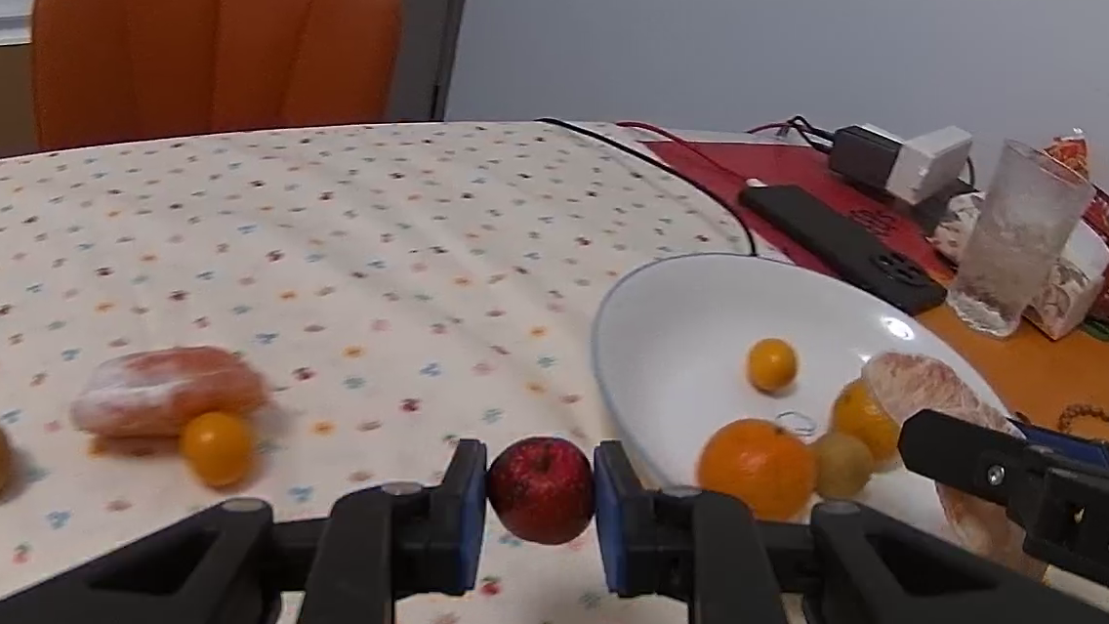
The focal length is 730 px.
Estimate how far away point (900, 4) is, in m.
0.838
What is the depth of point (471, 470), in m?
0.128
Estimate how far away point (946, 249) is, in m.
0.537
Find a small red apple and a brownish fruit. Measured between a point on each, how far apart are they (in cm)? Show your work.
Small red apple: pixel (540, 486), depth ≈ 13.5 cm
Brownish fruit: pixel (842, 465), depth ≈ 26.2 cm
Gap in the image plane ≈ 12.2 cm
Depth gap = 26.2 − 13.5 = 12.7 cm
Straight-line distance = √(gap in the image plane² + depth gap²) = √(12.2² + 12.7²) = 17.6 cm
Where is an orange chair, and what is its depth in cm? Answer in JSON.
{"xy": [218, 10], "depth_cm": 83.5}
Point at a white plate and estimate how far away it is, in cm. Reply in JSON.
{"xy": [679, 307], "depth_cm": 33.8}
